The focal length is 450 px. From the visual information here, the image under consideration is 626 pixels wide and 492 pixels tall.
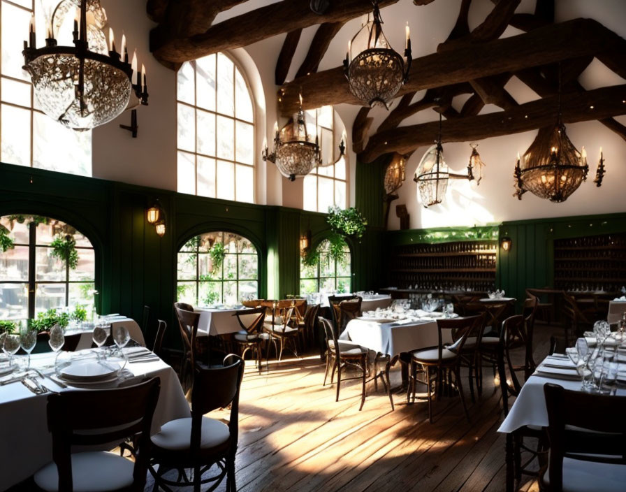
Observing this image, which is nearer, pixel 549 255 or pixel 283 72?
pixel 283 72

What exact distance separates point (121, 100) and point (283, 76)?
21.7 feet

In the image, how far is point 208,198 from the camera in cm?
787

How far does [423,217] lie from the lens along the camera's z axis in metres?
12.9

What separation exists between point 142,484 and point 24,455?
0.58 metres

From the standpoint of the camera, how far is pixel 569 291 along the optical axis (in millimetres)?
10359

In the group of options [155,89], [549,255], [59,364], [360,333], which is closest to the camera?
[59,364]

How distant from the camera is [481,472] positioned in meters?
3.31

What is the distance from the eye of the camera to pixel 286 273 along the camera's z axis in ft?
29.6

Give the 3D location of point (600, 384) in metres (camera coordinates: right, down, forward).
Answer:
(1.59, 0.77, 2.46)

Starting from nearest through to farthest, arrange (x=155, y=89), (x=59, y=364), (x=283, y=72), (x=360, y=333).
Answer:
(x=59, y=364)
(x=360, y=333)
(x=155, y=89)
(x=283, y=72)

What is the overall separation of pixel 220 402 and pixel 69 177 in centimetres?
474

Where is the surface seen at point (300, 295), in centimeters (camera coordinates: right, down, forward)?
(-27, 103, 933)

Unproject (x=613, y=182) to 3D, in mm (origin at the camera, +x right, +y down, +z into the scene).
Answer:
(6914, -1473, 10273)

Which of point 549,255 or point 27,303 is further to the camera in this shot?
point 549,255

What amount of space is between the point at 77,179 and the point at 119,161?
743mm

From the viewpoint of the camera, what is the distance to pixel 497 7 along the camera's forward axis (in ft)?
22.0

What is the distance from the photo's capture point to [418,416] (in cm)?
459

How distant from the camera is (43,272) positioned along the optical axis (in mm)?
5797

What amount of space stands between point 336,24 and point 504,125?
4.05 meters

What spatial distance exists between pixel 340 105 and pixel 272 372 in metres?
6.91

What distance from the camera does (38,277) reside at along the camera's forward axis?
5746 millimetres

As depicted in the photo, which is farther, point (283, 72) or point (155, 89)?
point (283, 72)
